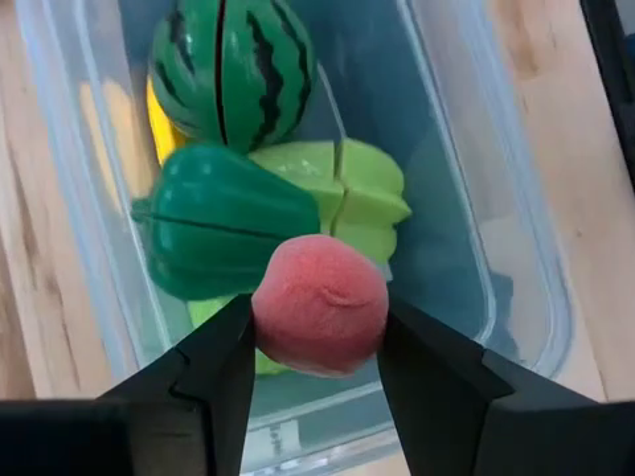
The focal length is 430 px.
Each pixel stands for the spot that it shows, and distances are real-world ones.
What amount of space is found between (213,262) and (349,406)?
0.114 m

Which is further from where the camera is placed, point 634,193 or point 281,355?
point 634,193

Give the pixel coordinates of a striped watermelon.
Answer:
[232,69]

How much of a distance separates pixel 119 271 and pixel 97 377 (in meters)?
0.048

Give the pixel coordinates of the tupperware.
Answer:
[492,251]

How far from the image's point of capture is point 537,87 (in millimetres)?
240

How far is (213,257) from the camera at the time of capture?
12.0 centimetres

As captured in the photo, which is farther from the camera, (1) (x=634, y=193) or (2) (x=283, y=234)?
(1) (x=634, y=193)

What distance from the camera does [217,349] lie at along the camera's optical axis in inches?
2.83

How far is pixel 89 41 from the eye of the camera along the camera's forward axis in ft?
0.629

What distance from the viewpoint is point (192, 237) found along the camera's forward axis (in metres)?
0.117

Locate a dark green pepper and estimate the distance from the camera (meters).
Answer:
(221, 221), 0.119 meters

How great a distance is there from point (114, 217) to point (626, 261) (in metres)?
0.264

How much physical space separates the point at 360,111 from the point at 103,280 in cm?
13.8

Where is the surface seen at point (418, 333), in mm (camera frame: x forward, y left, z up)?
(83, -19, -18)

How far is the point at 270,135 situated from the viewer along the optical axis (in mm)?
155

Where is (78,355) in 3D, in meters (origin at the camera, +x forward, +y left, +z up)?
(0.180, 0.105, -0.052)

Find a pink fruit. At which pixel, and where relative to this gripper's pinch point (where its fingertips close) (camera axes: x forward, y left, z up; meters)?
(319, 304), offset (-0.021, 0.001, 0.006)

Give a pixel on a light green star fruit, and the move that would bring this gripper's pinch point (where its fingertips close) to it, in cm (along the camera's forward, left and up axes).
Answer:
(353,198), offset (4.9, -1.2, 3.4)

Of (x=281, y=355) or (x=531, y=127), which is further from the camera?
(x=531, y=127)

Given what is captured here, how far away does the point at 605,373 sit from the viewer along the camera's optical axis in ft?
0.766

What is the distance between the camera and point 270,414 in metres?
0.190
